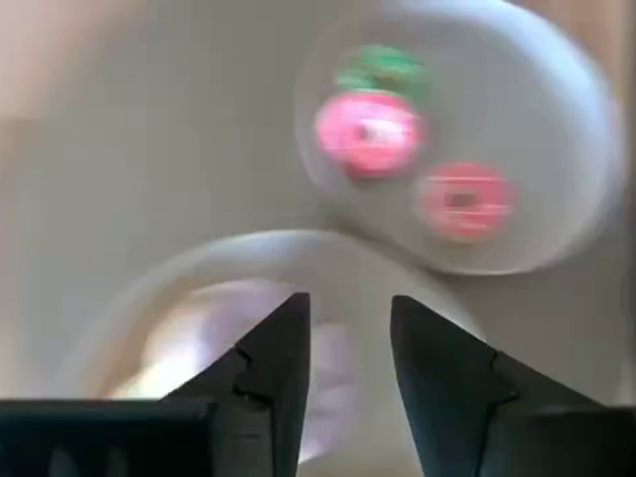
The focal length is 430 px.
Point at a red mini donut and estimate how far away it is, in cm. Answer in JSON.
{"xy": [465, 191], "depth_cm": 25.1}
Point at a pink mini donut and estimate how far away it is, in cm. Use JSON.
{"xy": [367, 119], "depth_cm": 24.7}
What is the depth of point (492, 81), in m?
0.275
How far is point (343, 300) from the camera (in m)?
0.219
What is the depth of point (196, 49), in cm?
26.3
